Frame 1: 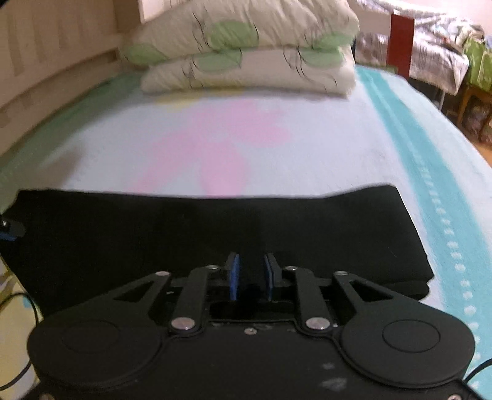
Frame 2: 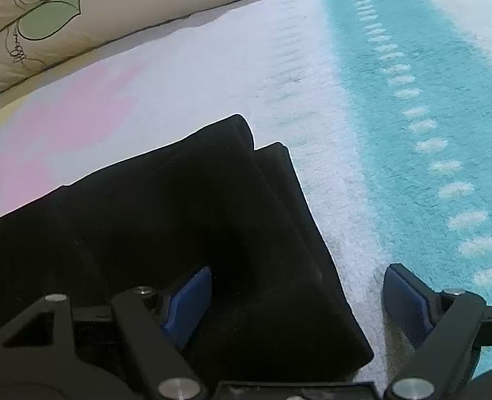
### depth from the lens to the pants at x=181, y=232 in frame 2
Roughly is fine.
16 centimetres

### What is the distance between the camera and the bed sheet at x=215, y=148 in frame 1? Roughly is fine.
34 centimetres

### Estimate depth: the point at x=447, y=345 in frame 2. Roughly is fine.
7 centimetres

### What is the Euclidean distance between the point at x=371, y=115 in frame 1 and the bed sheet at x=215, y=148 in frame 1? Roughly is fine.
33 centimetres

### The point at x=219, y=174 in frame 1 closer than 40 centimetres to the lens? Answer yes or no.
yes

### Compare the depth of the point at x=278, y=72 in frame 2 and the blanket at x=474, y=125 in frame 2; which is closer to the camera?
the blanket at x=474, y=125 in frame 2

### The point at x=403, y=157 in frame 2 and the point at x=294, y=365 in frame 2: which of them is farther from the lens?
the point at x=403, y=157 in frame 2

